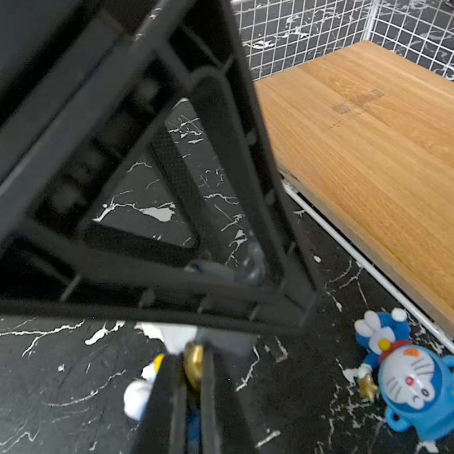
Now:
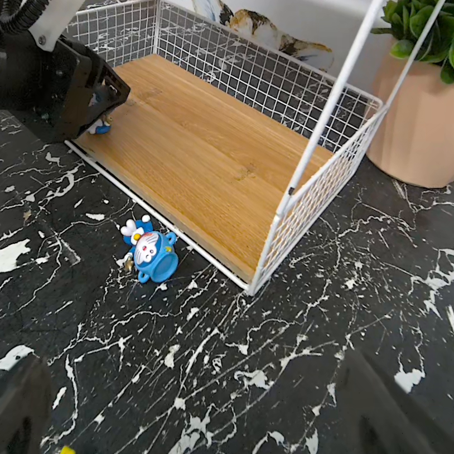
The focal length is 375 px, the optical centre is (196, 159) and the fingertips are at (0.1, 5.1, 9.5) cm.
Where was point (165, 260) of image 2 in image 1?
[452, 416]
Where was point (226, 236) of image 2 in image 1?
out of view
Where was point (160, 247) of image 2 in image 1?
[442, 389]
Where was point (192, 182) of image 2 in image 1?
out of view
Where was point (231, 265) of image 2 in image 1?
out of view
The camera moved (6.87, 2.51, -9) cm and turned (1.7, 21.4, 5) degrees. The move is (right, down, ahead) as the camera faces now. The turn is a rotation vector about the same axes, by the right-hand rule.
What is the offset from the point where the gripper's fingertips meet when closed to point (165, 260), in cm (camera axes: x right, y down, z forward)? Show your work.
In image 1: (452, 416)
Lens distortion: small
Without the rotation = (452, 416) rotated by (-1.7, -21.4, -5) degrees = (302, 374)
Shift in x = 302 − 165 = 137 px
Pixels from centre = 302 − 196 = 106 px
Depth = (focal length × move right − pixels from centre × move ahead) ÷ shift = (375 × 6.87 − 106 × (-9)) ÷ 137 = (2576.25 − (-954)) ÷ 137 = 3530.25 ÷ 137 = 25.8 cm
Right of the camera ≈ -2.2 cm
Down from the camera ≈ 6.5 cm
Offset = (right, down, depth) − fingertips = (-2.2, 6.5, 25.8) − (0.1, 5.1, 9.5) = (-2.3, 1.4, 16.3) cm
Is that point where the fingertips would close? no
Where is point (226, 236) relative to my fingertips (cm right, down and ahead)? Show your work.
In image 1: out of view, so can't triangulate
Depth by eye ≈ 29.5 cm
Right of the camera ≈ 2.4 cm
Down from the camera ≈ 5.7 cm
Offset = (right, down, depth) − fingertips = (2.4, 5.7, 29.5) − (0.1, 5.1, 9.5) = (2.3, 0.6, 20.0) cm
Is that point where the fingertips would close? no
